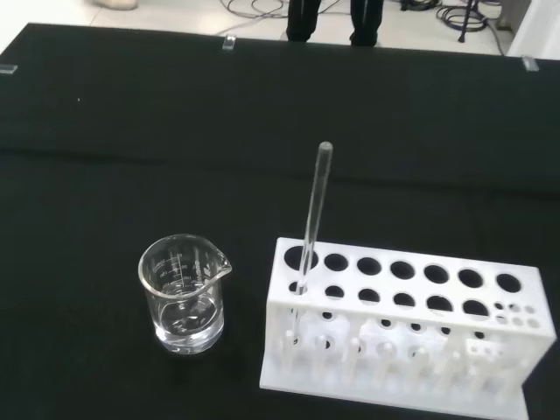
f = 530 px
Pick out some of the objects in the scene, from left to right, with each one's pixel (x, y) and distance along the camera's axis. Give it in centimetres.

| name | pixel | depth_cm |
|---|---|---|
| clear glass beaker | [179, 275] | 49.8 |
| black cable | [260, 14] | 262.4 |
| glass stirring rod | [325, 150] | 32.4 |
| white test tube rack | [451, 335] | 43.7 |
| black cable | [453, 17] | 263.4 |

